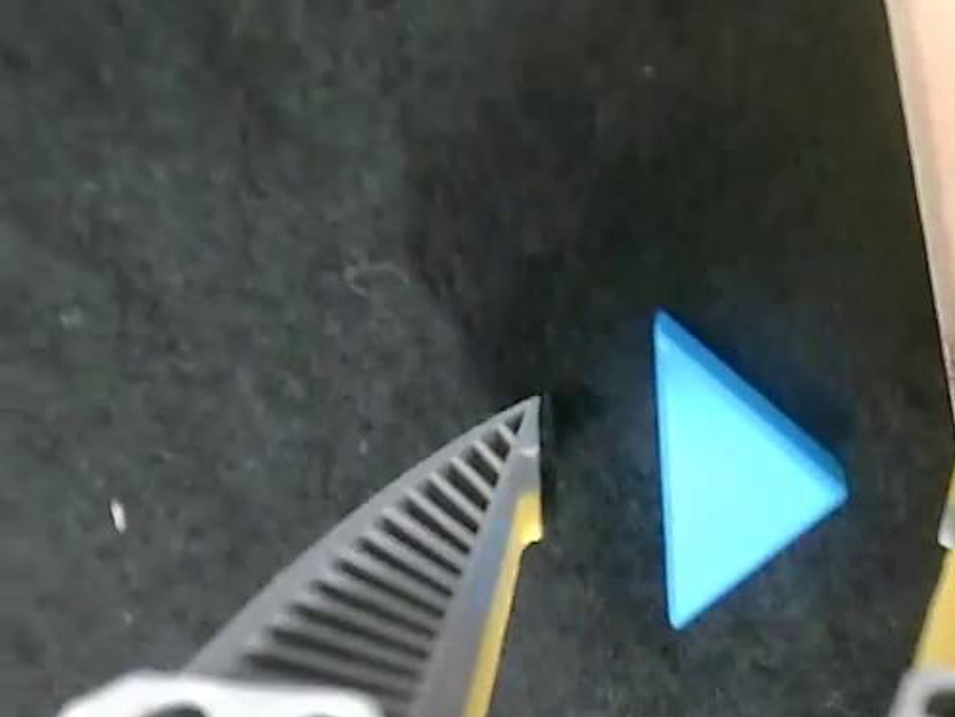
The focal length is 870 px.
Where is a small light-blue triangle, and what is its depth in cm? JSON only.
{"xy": [734, 469], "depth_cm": 12.3}
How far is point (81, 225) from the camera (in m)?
0.109
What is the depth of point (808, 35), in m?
0.099
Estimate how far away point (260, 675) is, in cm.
7.9
